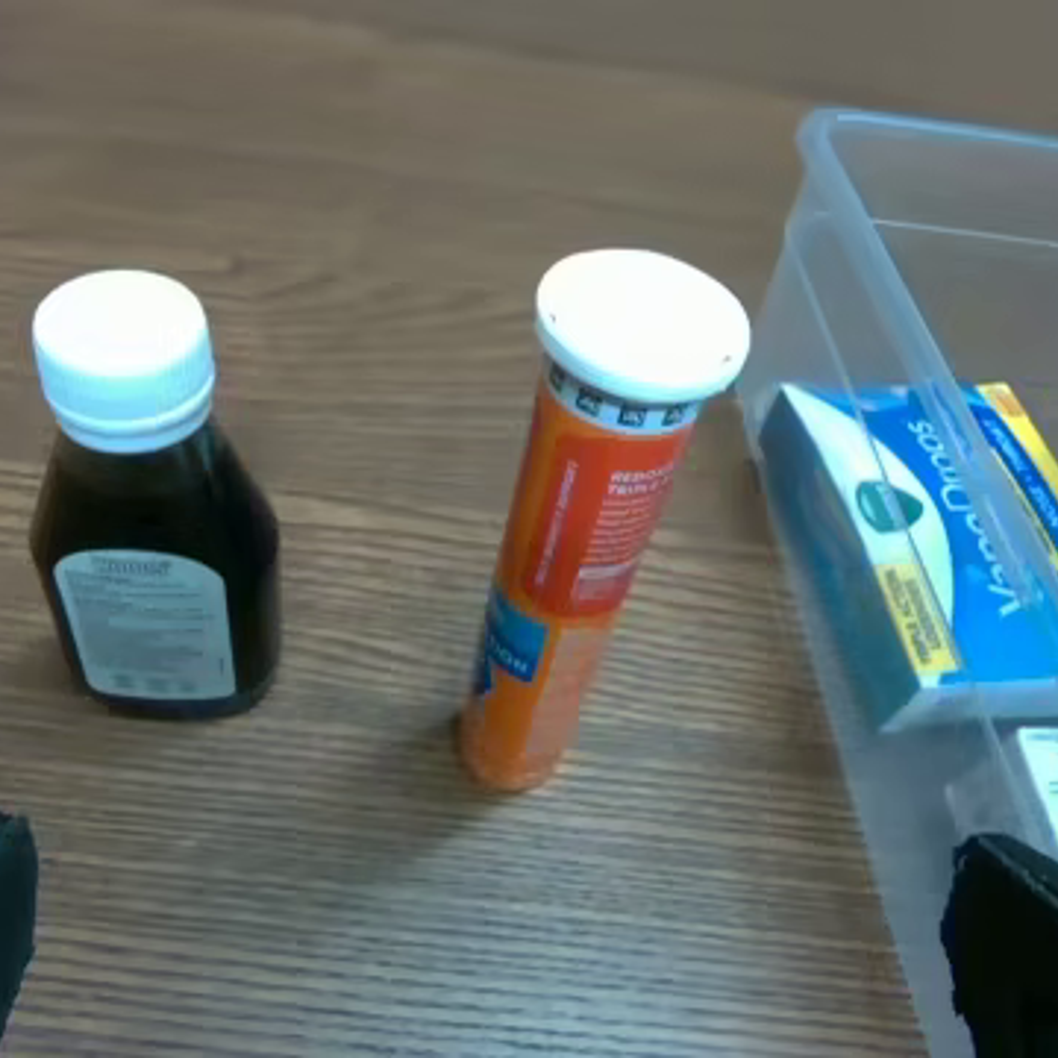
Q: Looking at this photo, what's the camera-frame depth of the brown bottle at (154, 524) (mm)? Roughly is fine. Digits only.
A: 186
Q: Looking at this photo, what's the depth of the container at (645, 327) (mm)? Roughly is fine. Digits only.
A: 144
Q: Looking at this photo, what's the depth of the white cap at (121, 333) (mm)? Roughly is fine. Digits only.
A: 165
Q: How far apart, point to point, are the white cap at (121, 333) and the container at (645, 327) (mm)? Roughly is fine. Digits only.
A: 90
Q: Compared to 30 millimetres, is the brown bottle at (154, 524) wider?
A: Yes
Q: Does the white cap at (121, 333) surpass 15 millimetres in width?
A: Yes
